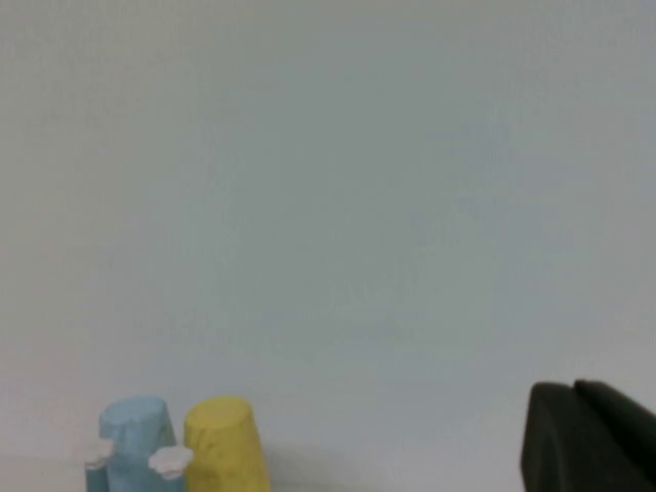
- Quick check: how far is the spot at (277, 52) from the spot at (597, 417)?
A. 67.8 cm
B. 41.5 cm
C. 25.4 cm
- B. 41.5 cm
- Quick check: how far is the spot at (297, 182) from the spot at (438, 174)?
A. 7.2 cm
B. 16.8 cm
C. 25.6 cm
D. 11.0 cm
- D. 11.0 cm
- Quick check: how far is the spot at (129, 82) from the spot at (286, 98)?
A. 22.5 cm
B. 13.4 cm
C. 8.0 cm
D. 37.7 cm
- B. 13.4 cm
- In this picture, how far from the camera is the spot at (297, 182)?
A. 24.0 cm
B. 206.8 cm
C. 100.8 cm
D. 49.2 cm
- D. 49.2 cm
